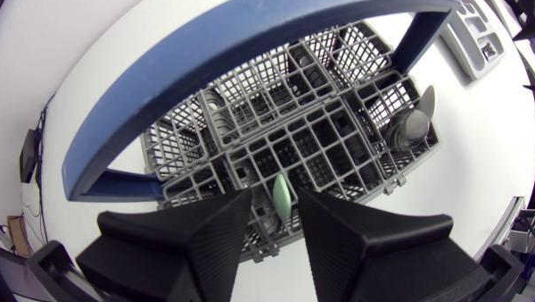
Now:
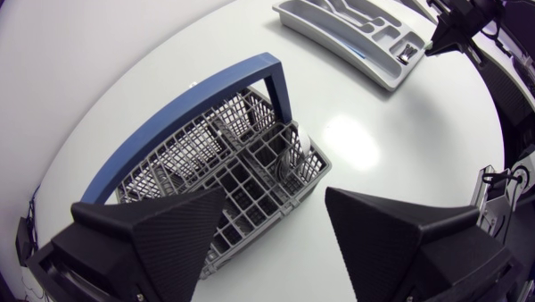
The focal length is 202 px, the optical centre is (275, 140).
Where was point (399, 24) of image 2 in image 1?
[486, 20]
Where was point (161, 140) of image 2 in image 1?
moved
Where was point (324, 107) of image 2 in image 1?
hidden
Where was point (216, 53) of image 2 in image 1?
out of view
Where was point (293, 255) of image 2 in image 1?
hidden
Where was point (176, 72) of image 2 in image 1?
out of view
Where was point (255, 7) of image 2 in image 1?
out of view
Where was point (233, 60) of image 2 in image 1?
out of view
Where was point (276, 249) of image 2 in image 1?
hidden
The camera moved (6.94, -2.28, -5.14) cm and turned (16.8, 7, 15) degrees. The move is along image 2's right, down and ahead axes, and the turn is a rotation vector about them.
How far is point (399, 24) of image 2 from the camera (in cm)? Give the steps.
Match in image 1: (486, 20)
Lens distortion: too large to triangulate
Estimated depth ≈ 43.1 cm
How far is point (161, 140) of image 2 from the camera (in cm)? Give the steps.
Match in image 1: it moved, so can't triangulate
Estimated depth ≈ 10.6 cm
